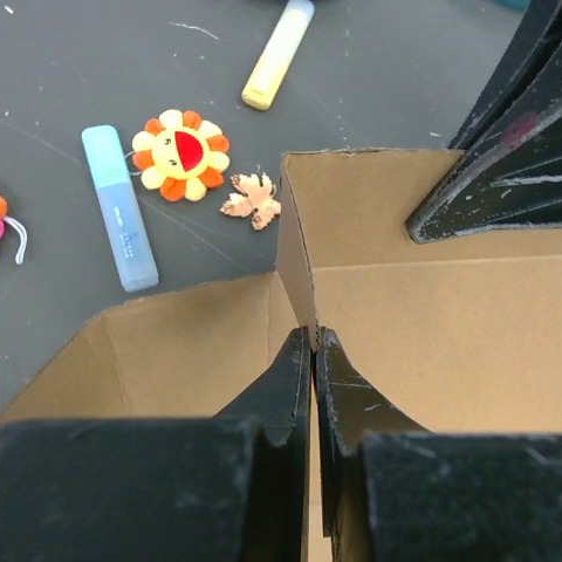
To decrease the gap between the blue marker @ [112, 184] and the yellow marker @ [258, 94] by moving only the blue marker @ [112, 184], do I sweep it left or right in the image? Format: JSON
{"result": "right"}

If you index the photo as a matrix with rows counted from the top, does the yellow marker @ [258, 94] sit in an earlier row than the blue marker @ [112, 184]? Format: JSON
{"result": "yes"}

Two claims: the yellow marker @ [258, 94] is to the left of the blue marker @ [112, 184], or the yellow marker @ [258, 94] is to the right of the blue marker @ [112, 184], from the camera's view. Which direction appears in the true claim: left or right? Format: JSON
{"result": "right"}

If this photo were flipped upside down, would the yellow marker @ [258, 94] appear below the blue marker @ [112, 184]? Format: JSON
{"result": "yes"}

